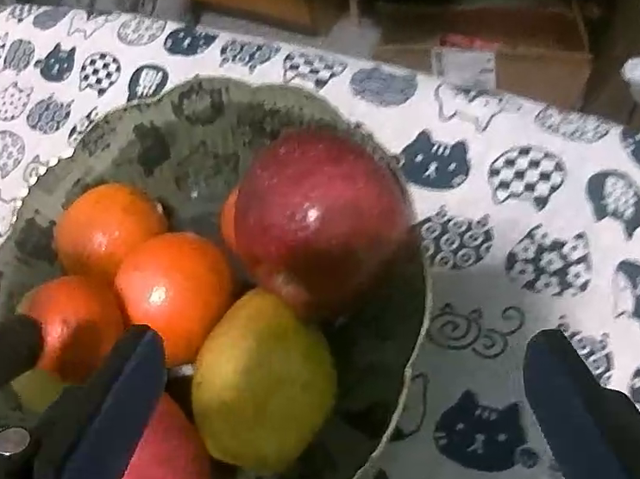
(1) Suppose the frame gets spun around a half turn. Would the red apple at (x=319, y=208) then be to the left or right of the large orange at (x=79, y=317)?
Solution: left
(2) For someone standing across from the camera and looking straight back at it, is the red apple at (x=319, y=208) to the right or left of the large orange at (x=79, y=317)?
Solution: left
